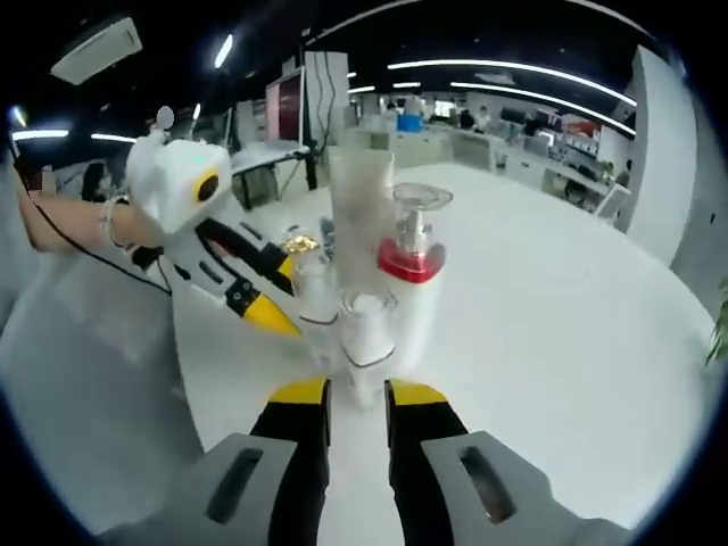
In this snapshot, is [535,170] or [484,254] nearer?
[484,254]

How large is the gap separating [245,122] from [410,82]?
3582 mm

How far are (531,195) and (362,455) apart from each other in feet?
3.065

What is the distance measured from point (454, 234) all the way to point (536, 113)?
5.046 meters

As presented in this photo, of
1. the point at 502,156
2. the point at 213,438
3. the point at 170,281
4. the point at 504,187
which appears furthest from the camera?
the point at 502,156

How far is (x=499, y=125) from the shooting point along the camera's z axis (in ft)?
11.888

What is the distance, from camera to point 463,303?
0.287m

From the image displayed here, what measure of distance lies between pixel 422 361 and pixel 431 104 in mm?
5480

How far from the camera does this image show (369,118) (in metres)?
3.068

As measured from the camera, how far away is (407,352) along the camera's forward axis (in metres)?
0.182

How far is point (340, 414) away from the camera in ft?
0.600

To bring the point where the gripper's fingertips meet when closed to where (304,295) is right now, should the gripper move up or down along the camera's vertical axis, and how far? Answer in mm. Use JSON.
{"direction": "up", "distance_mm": 42}

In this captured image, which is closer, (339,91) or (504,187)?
(504,187)

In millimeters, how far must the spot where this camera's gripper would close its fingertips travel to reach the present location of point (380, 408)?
85

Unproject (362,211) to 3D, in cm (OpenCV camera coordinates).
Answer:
(0.1, -4.2, 15.7)

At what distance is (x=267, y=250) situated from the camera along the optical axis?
0.206 metres

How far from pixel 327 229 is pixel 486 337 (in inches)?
13.36

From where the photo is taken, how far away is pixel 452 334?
0.247 metres

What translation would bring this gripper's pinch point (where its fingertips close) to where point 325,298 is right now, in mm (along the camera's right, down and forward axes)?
(-34, -39, 31)

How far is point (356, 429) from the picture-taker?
172mm

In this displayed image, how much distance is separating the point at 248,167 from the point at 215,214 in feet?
1.414

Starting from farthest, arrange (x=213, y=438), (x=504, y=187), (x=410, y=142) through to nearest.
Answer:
(x=410, y=142)
(x=504, y=187)
(x=213, y=438)

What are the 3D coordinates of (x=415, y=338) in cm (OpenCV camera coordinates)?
(4.1, 4.8, 17.3)

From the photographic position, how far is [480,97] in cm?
356.2

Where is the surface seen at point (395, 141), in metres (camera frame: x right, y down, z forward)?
(0.431, -1.635, 2.628)

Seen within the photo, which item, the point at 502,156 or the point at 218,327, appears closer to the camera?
the point at 218,327

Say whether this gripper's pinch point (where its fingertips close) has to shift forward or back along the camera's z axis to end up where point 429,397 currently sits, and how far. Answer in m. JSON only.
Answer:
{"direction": "back", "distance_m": 0.042}
